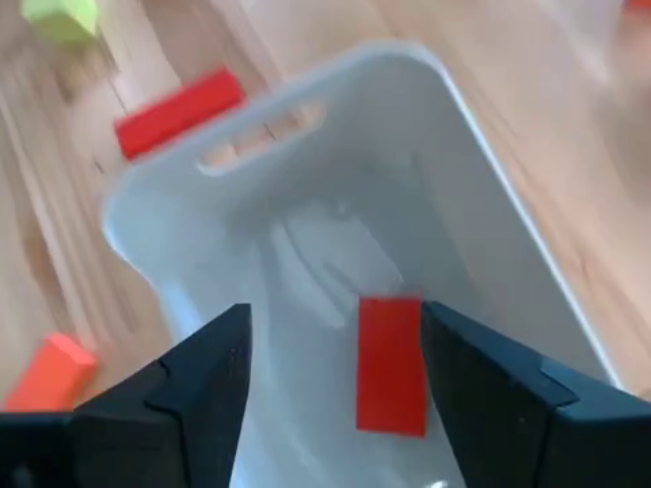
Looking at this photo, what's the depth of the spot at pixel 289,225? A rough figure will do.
23 centimetres.
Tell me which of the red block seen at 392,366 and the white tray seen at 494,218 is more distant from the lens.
The red block.
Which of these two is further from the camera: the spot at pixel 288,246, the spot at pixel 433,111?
The spot at pixel 288,246.
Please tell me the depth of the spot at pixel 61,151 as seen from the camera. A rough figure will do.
27 centimetres.
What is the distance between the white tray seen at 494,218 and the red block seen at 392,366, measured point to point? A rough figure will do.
8 centimetres.
